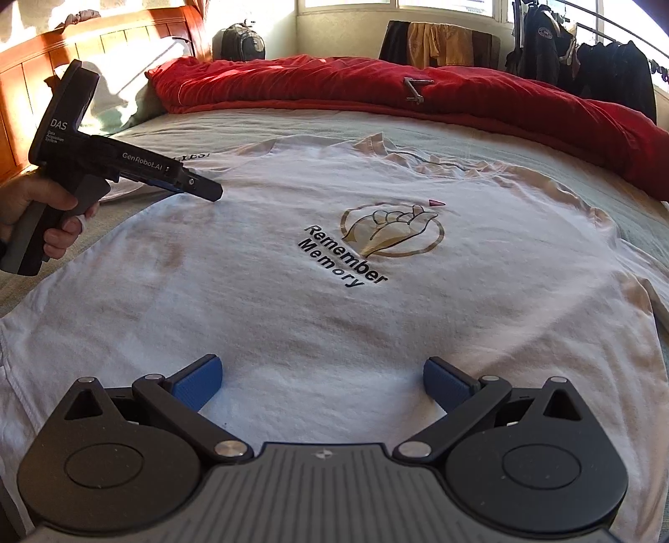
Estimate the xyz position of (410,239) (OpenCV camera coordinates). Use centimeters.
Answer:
(6.1, -3.3, 21.2)

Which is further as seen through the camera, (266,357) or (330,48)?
(330,48)

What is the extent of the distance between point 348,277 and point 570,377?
14.3 cm

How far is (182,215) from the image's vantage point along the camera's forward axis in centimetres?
26.3

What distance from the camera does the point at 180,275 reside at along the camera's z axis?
0.646 feet

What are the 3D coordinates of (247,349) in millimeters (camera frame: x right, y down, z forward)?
(-38, 32, 151)

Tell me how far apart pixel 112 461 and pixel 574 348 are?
20.3cm

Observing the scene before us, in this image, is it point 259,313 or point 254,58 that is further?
point 254,58

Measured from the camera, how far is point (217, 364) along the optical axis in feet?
0.43

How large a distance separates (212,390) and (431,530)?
111mm

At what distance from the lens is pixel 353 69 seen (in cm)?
68.1

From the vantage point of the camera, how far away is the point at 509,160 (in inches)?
15.20

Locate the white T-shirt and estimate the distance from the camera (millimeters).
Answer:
(318, 318), 165 millimeters

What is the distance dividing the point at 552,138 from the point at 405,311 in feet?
2.15

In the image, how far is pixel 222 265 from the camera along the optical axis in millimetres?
202

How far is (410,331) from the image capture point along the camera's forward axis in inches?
6.08

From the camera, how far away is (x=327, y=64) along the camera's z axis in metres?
0.73
